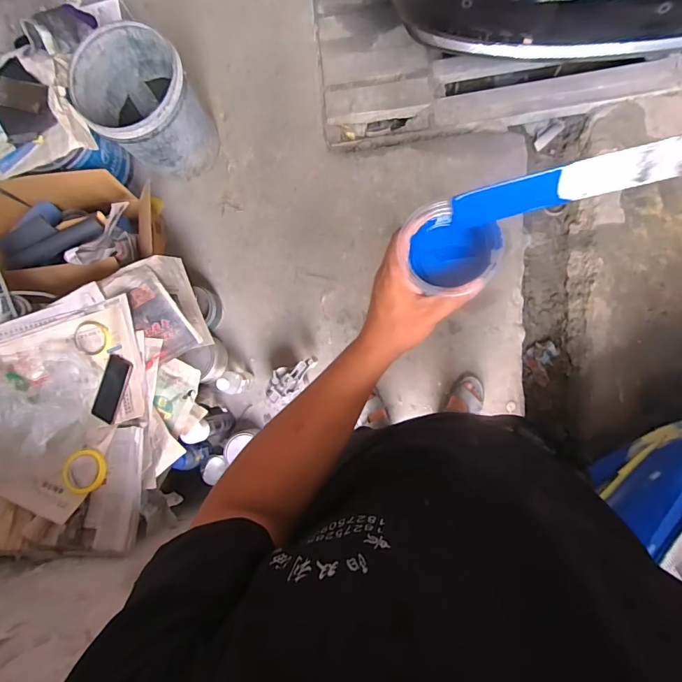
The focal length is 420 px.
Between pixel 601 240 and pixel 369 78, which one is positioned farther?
pixel 369 78

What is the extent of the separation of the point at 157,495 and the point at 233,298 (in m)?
0.649

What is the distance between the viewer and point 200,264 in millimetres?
1429

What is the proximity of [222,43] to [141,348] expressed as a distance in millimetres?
1164

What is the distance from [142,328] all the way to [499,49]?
136.0 cm

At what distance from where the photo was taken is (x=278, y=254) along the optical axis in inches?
55.57

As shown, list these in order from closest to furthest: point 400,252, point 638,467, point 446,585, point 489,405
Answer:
1. point 446,585
2. point 400,252
3. point 638,467
4. point 489,405

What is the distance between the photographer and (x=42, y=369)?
3.216 ft

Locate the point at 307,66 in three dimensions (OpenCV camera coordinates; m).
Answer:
(-0.117, -0.969, 1.469)

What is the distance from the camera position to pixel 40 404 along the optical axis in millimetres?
902

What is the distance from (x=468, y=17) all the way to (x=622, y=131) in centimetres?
64.4

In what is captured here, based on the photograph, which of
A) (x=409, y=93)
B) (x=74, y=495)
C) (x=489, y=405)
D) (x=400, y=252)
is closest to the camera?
(x=400, y=252)

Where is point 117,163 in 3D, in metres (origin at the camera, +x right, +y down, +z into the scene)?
(-0.735, -0.583, 1.369)

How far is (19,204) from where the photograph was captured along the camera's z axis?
121.2 centimetres

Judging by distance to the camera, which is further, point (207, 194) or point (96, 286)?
point (207, 194)

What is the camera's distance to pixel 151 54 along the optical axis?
4.038 feet

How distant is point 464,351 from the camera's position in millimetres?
1344

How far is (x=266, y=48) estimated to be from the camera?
4.856 ft

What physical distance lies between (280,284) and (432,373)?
0.583 m

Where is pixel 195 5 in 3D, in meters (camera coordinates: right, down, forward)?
(-0.524, -1.208, 1.496)

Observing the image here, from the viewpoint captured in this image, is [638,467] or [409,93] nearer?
[638,467]

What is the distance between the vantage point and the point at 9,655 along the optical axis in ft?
2.028

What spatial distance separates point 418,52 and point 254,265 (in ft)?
3.060
